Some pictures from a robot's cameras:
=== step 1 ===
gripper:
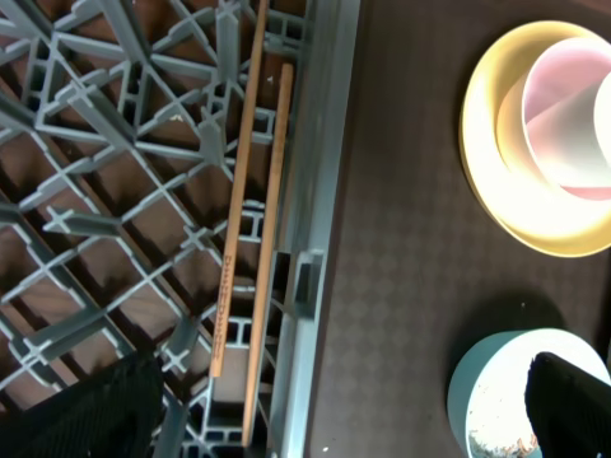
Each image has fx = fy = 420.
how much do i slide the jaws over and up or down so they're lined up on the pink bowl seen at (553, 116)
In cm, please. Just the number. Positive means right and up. (15, 2)
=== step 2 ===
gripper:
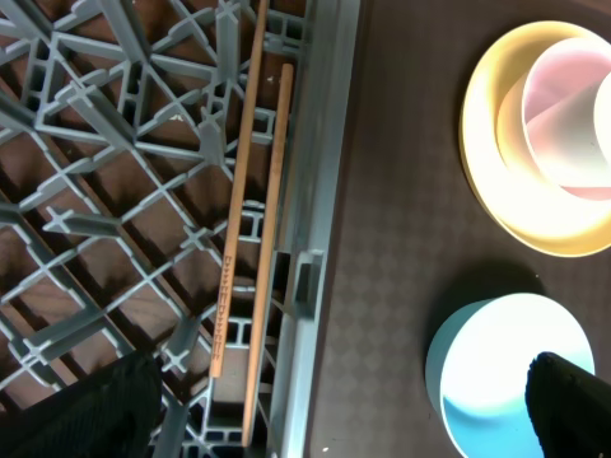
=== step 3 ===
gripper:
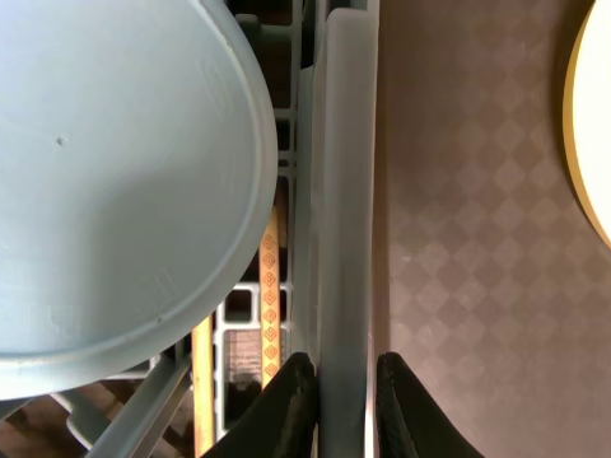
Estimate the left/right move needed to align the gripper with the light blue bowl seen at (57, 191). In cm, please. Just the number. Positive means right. -5
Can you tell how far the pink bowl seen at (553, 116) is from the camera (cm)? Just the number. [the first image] 28
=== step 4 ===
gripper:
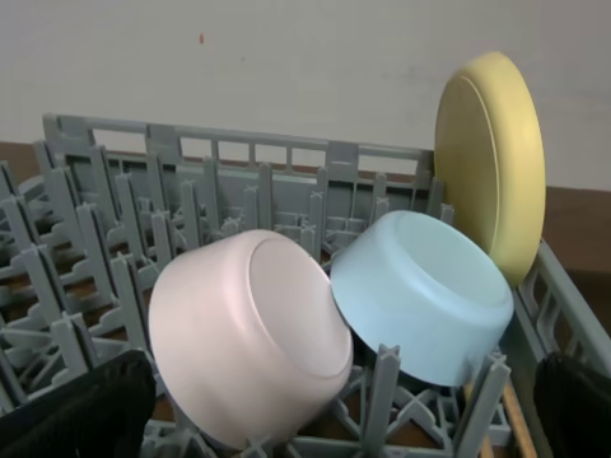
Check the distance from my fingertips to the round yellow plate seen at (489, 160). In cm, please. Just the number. 21
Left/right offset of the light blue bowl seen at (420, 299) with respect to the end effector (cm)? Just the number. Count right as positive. 4
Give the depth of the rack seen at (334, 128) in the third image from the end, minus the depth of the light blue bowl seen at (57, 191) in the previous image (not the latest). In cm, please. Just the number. 11
